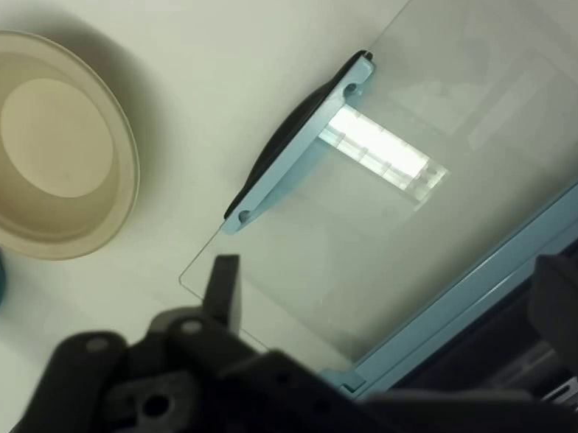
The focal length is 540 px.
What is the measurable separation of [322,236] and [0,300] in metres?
0.285

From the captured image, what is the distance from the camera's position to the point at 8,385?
0.505 m

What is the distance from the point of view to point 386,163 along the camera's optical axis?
0.352m

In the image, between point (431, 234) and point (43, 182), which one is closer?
point (431, 234)

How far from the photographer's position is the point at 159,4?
33.7 cm

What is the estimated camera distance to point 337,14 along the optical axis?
1.052ft

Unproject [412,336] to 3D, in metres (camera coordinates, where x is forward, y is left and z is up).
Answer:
(0.357, -0.081, -0.078)

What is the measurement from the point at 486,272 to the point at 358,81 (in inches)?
5.40

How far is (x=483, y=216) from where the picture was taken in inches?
13.96

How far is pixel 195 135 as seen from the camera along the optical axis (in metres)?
0.369

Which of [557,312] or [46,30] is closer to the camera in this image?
[557,312]

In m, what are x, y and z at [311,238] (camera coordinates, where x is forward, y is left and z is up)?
(0.385, -0.016, -0.016)

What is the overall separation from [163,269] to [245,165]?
0.113 m

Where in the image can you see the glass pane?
(319, 258)

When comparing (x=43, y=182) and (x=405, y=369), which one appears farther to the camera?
(x=43, y=182)

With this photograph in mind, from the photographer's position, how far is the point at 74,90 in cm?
37.1

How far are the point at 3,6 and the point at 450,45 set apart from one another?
0.291 m

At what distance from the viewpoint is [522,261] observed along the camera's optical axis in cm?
31.0

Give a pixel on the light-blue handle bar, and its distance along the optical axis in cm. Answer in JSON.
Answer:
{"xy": [297, 143], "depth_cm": 30.6}
